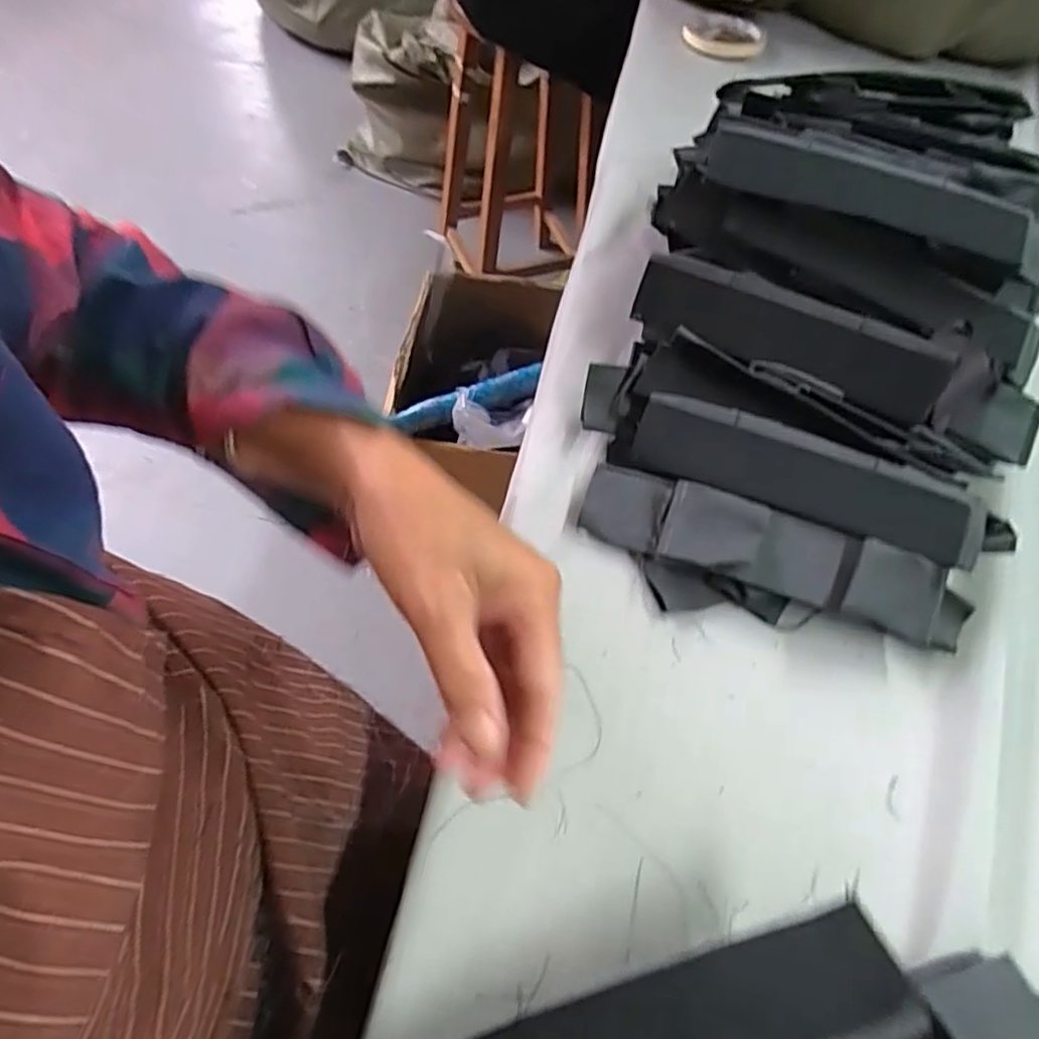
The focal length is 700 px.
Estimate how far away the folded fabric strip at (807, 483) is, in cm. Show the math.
Opposite edges: (639, 421), (983, 533)
Physical size ≈ 20.8 cm
Apparent size = √((983 − 639)² + (533 − 421)²) = 362 px
Distance = focal length × physical size ÷ apparent size = 700 × 20.8 ÷ 362 = 40.2 cm
